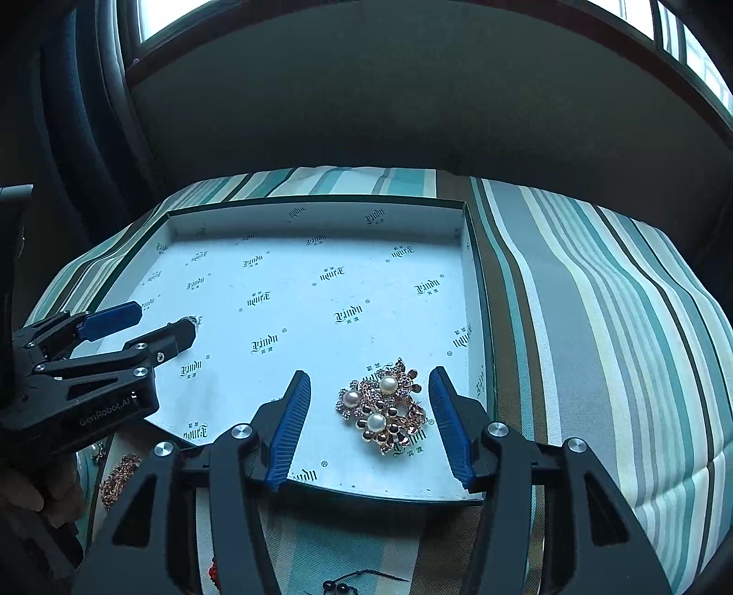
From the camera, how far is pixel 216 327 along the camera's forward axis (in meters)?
0.186

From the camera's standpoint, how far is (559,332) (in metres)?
0.166

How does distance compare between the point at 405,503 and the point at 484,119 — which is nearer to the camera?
the point at 405,503

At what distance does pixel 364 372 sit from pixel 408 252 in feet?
0.363

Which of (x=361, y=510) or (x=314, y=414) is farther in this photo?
(x=314, y=414)

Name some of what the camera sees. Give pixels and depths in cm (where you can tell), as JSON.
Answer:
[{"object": "gold ornament", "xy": [119, 476]}, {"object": "striped cloth", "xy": [596, 320], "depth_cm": 16.9}]

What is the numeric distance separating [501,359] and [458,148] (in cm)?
54.4

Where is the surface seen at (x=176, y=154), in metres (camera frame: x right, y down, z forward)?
(-0.579, -0.454, 0.594)

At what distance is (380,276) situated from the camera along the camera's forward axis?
0.208 metres

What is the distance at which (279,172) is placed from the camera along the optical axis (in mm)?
401

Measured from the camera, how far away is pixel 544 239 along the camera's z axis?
10.22 inches

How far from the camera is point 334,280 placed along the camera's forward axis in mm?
208

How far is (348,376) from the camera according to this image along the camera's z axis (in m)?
0.157

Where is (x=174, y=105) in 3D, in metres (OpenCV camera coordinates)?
(-0.533, -0.549, 0.467)

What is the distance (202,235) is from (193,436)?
8.97 inches

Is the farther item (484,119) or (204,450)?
(484,119)

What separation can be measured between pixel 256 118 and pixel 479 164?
0.538 m

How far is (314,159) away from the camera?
60.0 centimetres
